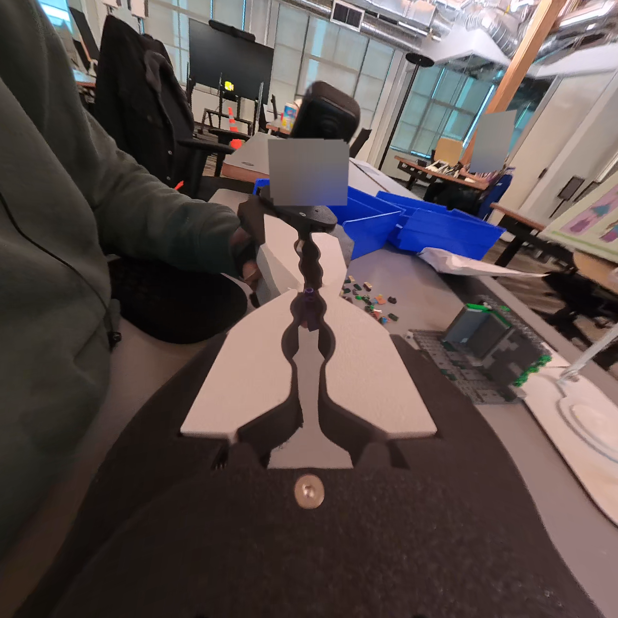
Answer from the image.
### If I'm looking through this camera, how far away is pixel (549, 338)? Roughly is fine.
50 centimeters

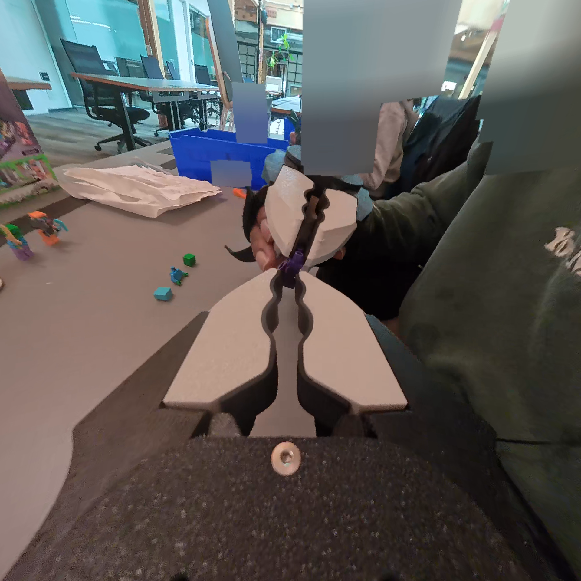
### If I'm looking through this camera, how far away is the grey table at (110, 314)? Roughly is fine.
26 centimeters

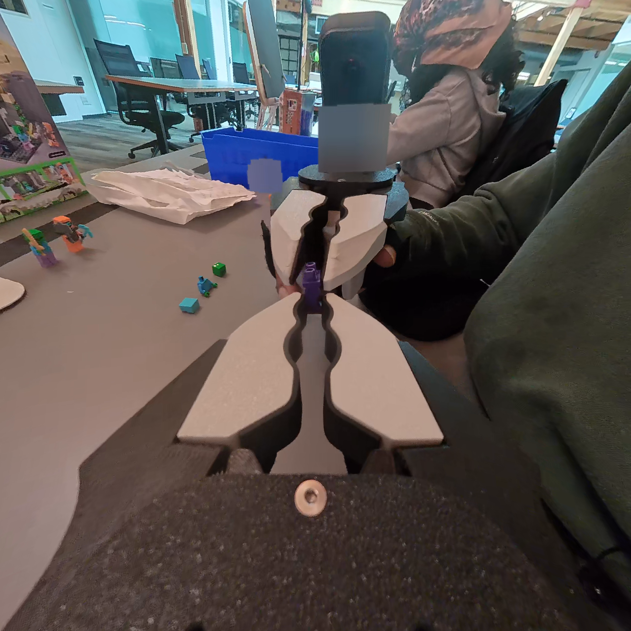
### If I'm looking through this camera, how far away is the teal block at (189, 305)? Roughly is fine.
28 centimeters

